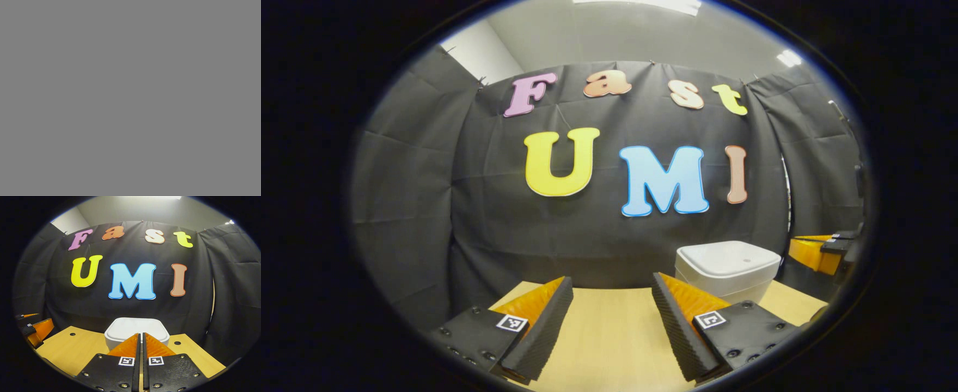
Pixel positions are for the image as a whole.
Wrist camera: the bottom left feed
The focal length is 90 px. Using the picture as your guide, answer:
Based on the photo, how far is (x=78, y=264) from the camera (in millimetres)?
609

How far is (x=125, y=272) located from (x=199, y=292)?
63.2 cm

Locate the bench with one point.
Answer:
[75,351]

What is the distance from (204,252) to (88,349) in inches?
50.70

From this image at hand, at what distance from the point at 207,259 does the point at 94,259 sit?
98.6cm

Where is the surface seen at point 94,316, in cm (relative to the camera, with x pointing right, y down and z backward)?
(-29.5, 20.4, -63.2)

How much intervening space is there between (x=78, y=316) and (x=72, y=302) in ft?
0.489

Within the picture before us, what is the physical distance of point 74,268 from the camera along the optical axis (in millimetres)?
611

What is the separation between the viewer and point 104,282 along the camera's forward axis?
1.997 feet

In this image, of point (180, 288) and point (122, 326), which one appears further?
point (180, 288)

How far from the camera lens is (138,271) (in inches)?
22.62

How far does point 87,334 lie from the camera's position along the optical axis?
0.567 m

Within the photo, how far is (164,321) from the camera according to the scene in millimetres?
609

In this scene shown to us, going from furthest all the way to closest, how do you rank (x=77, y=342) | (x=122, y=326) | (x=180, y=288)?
(x=180, y=288) → (x=77, y=342) → (x=122, y=326)

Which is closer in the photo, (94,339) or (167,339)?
(167,339)

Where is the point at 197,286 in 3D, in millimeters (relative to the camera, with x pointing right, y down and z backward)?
(556, -81, -565)

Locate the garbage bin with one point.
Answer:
[136, 330]

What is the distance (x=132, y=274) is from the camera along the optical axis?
58.2 centimetres

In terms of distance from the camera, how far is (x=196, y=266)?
0.555 m
